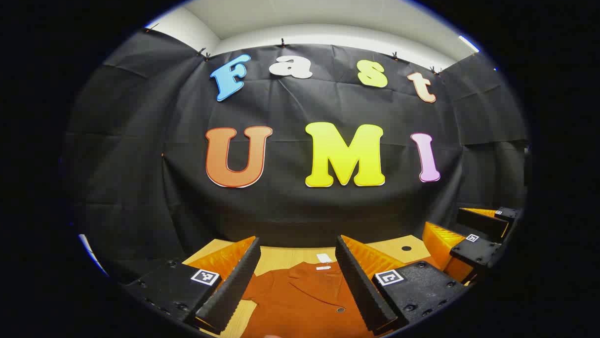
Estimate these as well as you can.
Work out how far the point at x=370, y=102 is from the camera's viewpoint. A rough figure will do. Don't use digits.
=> Sixty-seven centimetres
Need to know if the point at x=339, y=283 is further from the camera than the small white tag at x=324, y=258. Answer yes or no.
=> No
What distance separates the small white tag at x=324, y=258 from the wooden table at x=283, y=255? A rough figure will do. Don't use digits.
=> Eighteen centimetres
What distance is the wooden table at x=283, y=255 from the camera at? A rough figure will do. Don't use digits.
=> Sixty centimetres
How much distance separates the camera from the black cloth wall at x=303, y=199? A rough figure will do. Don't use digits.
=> Sixty-three centimetres
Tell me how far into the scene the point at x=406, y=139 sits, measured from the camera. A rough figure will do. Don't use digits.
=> Sixty-six centimetres
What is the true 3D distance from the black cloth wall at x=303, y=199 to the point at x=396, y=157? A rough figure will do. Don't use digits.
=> Forty-nine centimetres
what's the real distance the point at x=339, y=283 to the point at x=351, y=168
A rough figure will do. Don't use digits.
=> Fifty-one centimetres
